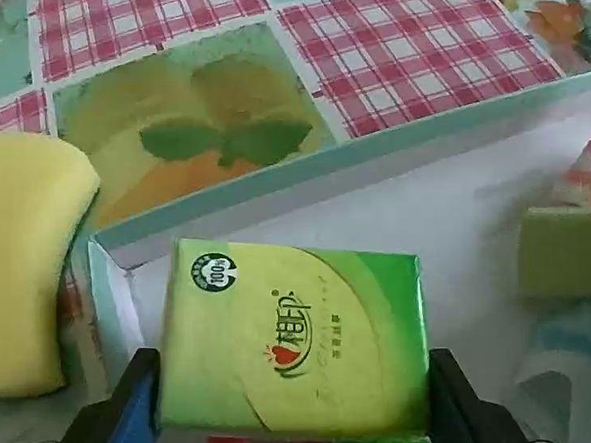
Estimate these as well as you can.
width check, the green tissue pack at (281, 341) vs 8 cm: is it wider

nope

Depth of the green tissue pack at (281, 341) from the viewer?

around 10.9 cm

